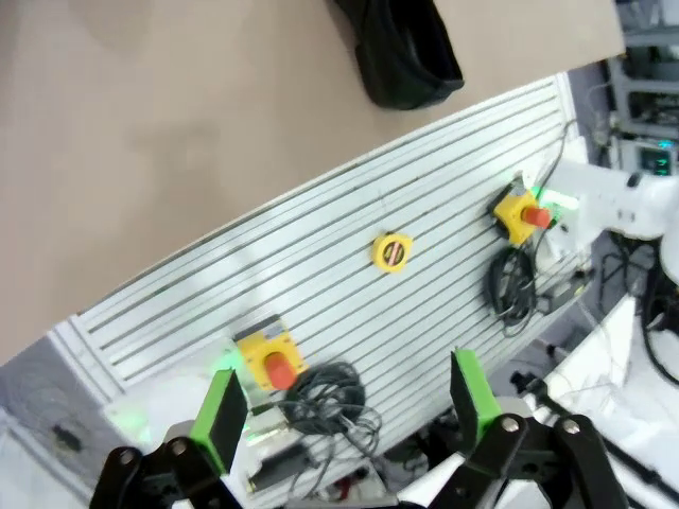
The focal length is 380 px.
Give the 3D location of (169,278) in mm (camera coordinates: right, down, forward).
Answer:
(-231, 24, 481)

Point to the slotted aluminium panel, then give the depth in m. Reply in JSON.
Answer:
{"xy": [351, 287], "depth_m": 0.599}

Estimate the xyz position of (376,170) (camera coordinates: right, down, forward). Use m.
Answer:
(0.050, -0.133, 0.558)

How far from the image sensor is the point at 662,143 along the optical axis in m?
1.742

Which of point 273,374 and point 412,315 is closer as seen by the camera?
point 273,374

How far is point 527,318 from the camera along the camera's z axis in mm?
763

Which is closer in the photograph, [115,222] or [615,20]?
[115,222]

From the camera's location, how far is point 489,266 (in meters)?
0.713

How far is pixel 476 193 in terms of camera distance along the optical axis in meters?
0.649

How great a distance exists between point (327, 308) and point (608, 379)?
0.916 metres

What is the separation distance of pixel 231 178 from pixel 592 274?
940 mm

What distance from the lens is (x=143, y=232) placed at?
12.76 inches

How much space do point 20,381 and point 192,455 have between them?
1.634m

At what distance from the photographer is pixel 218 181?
1.117ft

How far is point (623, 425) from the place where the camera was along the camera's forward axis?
73.3 centimetres

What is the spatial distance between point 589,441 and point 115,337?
1.800ft

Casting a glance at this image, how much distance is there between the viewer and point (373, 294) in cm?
62.0

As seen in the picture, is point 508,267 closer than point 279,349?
No
